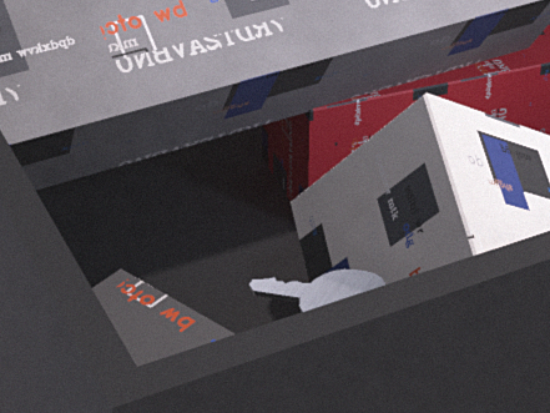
(1) Along the optical axis, what's the offset from point column 106, row 397 to point column 188, row 91? Tell me briefly.
Solution: Around 28.5 cm deeper.
(2) Depth-wise, which is further back, point column 302, row 151 or point column 531, row 272? Tell me briefly.
Solution: Point column 302, row 151.
(3) How far is point column 334, row 141 from where the picture was taken? Tell me briefly.
Solution: Looks like 57.4 cm.
(4) Checking: how far is point column 526, row 117 from my camera right now? Answer in a sentence.
Solution: Point column 526, row 117 sits about 60.8 cm away.
